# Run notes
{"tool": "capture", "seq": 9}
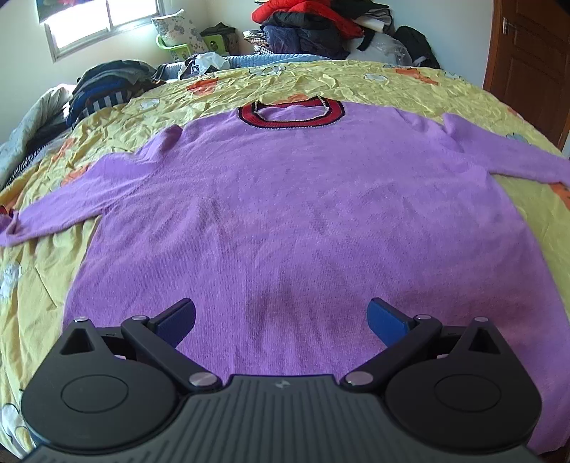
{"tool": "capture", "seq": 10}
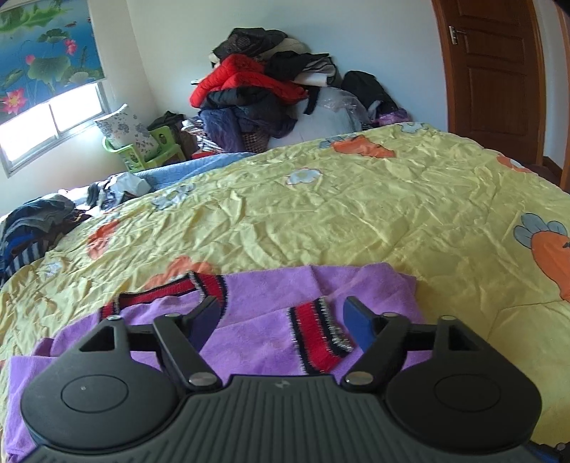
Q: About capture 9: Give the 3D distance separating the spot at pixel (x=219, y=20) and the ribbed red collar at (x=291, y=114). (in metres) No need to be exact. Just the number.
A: 2.7
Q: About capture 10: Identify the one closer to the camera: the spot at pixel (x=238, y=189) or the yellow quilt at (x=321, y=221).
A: yellow quilt at (x=321, y=221)
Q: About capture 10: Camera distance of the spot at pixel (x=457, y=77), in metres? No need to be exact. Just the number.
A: 1.3
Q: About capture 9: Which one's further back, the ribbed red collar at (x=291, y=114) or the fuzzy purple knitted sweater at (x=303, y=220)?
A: ribbed red collar
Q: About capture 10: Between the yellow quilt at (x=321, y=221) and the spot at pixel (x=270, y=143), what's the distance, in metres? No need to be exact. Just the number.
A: 1.2
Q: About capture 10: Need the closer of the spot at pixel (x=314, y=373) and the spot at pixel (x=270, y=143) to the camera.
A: spot at pixel (x=314, y=373)
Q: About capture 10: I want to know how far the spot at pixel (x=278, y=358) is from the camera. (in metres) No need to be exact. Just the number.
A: 0.2
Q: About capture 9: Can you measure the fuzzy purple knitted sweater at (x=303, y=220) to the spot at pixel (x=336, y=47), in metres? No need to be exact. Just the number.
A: 1.6
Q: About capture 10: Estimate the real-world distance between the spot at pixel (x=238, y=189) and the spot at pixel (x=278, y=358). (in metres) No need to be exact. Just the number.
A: 0.4
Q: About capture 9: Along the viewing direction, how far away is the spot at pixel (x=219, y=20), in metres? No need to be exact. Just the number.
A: 2.0
